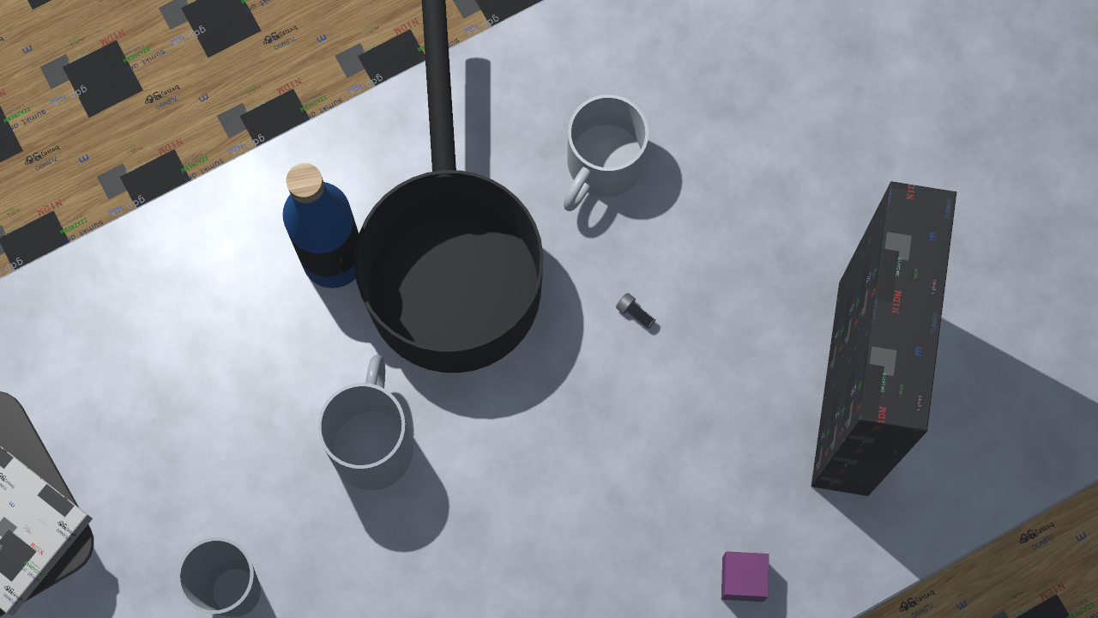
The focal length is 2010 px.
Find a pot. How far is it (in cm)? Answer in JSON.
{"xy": [449, 248], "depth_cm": 190.2}
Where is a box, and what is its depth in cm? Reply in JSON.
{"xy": [884, 341], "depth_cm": 157.1}
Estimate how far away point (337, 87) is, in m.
2.605
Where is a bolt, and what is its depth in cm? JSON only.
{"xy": [634, 310], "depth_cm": 187.7}
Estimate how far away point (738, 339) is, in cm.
188.3
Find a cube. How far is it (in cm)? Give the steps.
Pixel: (745, 576)
Edges: (744, 600), (746, 552)
Span in pixels = √((746 - 744)² + (600 - 552)²) = 48 px
Physical span ≈ 4.2 cm
Distance from the camera = focal length × physical span / span in pixels = 2010 × 4.2 / 48 = 175.9 cm
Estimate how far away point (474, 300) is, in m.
1.889
